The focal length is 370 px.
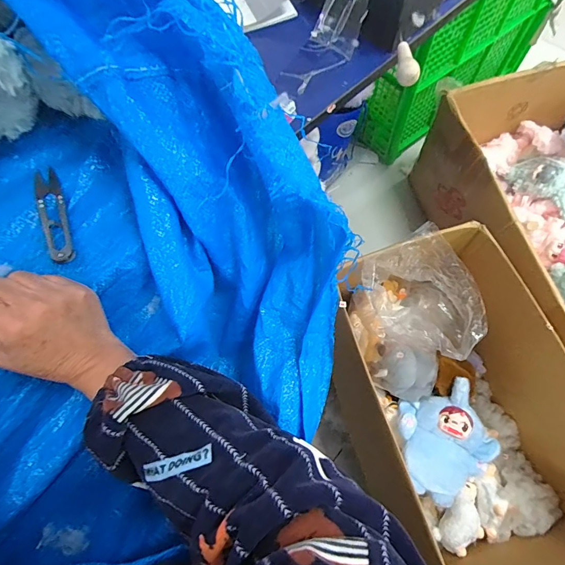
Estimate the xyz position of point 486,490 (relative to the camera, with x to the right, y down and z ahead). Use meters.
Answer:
(0.391, 0.398, 0.659)

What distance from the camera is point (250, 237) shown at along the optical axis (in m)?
0.37

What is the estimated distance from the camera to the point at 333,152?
2.555 ft

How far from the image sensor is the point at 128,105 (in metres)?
0.31

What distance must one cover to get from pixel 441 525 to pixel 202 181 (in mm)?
740

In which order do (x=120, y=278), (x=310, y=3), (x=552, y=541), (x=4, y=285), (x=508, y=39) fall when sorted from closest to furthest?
(x=4, y=285)
(x=120, y=278)
(x=310, y=3)
(x=552, y=541)
(x=508, y=39)

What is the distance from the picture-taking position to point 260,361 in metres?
0.40

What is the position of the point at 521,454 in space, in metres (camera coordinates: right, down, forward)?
(0.480, 0.346, 0.690)

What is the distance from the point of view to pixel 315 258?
37.1cm

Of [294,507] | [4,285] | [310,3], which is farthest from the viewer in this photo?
[310,3]

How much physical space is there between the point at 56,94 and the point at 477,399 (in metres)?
0.83

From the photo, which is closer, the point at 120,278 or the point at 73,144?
the point at 120,278

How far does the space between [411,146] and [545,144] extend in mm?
316

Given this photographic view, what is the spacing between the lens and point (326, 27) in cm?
44.1

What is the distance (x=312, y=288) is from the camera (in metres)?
0.38

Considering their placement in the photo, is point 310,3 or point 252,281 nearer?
point 252,281

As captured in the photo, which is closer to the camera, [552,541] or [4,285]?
[4,285]

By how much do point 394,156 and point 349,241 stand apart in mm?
750

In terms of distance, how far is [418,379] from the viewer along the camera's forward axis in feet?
2.20

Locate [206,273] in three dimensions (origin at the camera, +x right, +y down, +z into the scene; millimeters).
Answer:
(-74, -8, 366)

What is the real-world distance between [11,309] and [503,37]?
45.18 inches

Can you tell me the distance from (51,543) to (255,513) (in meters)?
0.31

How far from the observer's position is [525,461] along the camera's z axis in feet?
2.24
